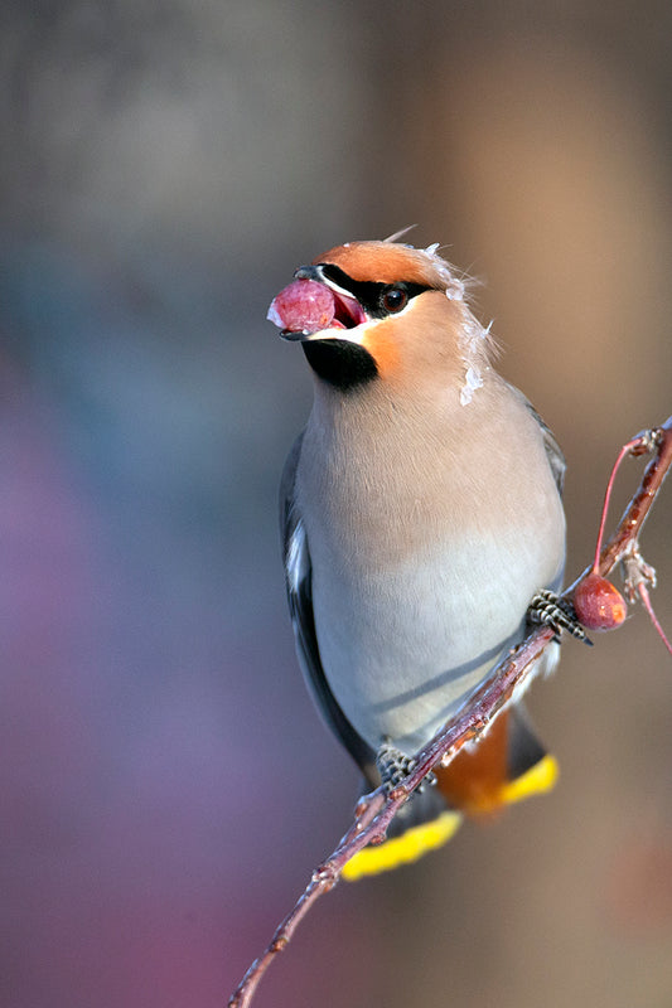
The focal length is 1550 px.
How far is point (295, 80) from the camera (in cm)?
53.8
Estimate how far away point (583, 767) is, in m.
0.57
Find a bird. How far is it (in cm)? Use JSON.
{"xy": [415, 531], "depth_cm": 39.8}
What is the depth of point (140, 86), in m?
0.53
